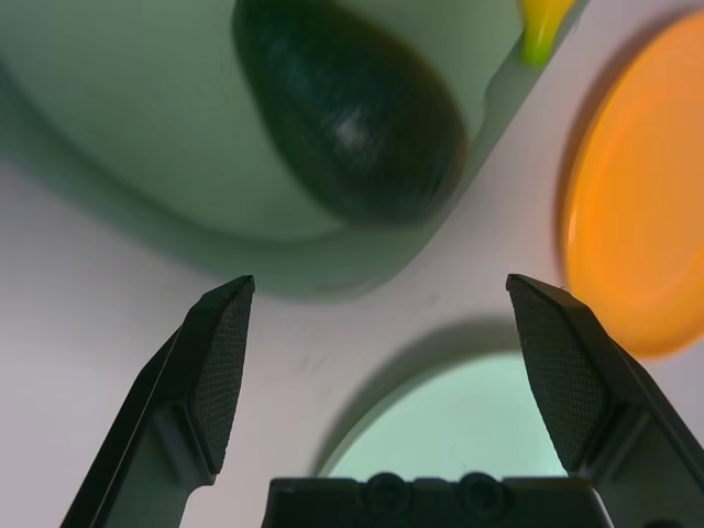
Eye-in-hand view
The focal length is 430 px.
Looking at the spot at (501, 275) and the avocado near (352, 111), the camera sits closer to the avocado near (352, 111).
Between the spot at (486, 482) and the spot at (147, 84), the one closer to the camera is the spot at (486, 482).
Seen from the camera, the spot at (370, 117) lies at a depth of 15.8 centimetres.
The camera is separated from the spot at (190, 165) by 16.6 centimetres.
From the lens, the spot at (604, 438) is about 7.9 centimetres away.
The image puts the spot at (362, 23) at a depth of 16.5 centimetres.
In the real scene, the avocado near (352, 111) and the spot at (147, 84) are separated by 7.4 centimetres, point to point.
distance from the spot at (604, 438) to the spot at (362, 23) is roughly 15.6 centimetres
